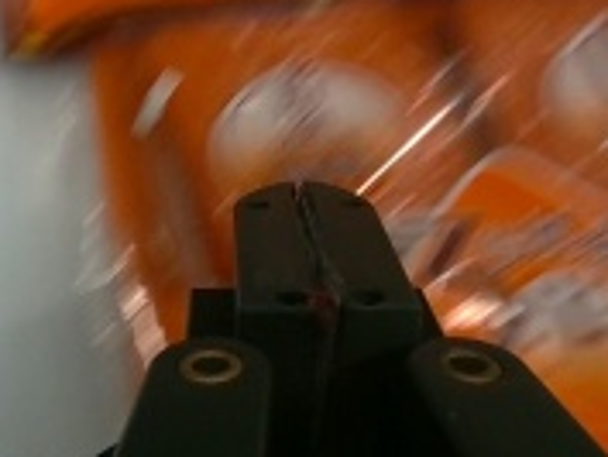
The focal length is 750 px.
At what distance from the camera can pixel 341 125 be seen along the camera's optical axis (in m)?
0.140

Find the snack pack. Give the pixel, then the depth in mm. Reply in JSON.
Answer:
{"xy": [530, 238], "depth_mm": 135}

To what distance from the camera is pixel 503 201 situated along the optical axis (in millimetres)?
138

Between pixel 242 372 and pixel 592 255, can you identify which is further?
pixel 592 255

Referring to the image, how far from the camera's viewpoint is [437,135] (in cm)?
14.2

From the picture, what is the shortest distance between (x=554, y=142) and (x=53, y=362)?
10.3cm

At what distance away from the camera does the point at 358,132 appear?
0.140 metres

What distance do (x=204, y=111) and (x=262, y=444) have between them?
89mm

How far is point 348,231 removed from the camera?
95mm

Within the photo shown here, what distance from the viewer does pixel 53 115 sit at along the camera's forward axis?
6.26 inches

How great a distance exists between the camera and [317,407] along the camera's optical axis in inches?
3.20

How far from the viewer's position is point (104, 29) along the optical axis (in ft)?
0.514

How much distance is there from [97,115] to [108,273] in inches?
1.25

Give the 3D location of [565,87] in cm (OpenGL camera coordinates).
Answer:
(5.1, 2.8, -15.2)

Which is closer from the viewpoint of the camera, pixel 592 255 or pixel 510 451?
pixel 510 451

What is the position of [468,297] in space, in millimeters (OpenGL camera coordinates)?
(27, -11, -128)

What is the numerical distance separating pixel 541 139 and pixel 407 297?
0.076m
